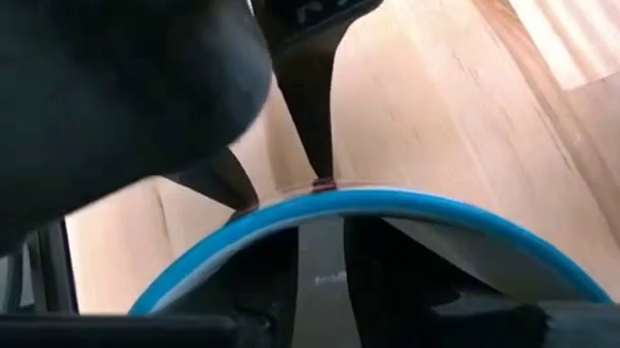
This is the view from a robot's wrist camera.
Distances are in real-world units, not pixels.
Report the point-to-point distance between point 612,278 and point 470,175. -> ~0.058 metres.
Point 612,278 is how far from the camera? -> ~0.160 metres.
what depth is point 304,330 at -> ~0.174 metres.
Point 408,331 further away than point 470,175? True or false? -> False.
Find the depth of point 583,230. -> ~0.165 metres.
